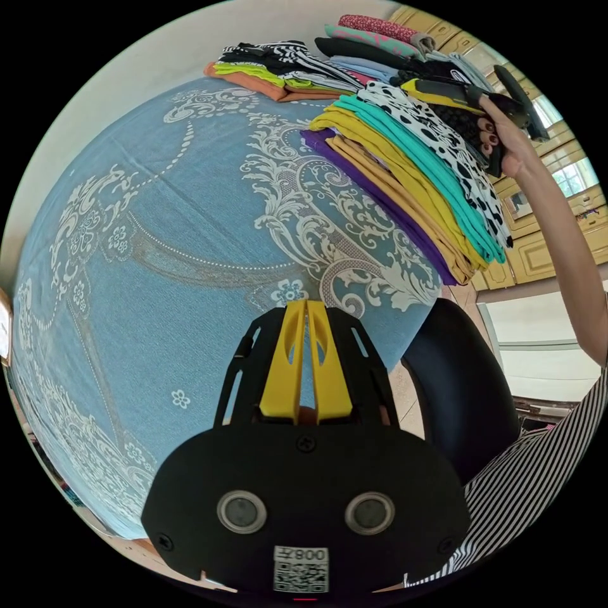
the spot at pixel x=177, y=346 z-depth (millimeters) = 180
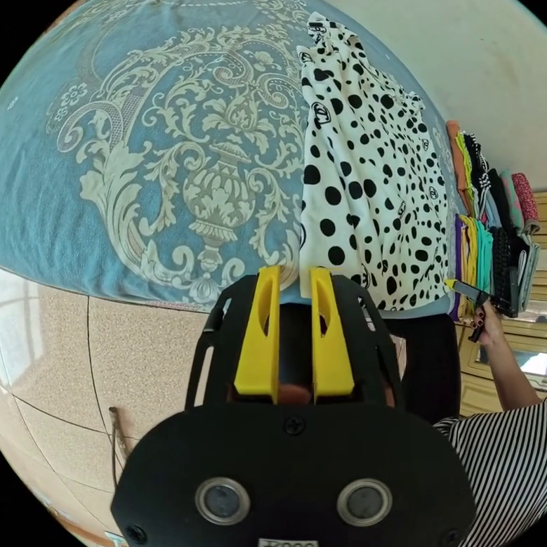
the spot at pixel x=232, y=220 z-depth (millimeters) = 187
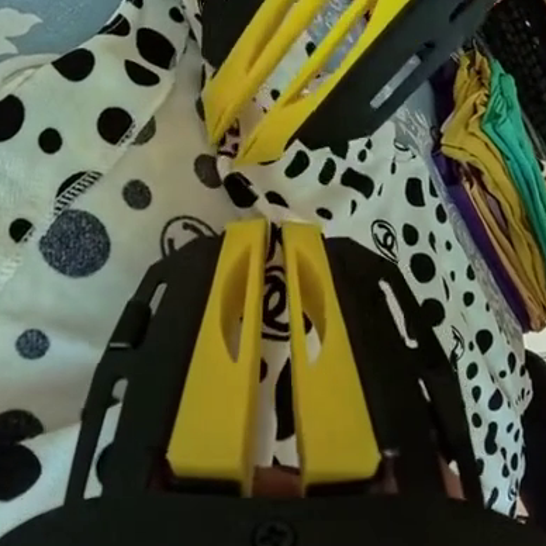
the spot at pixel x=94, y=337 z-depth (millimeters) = 138
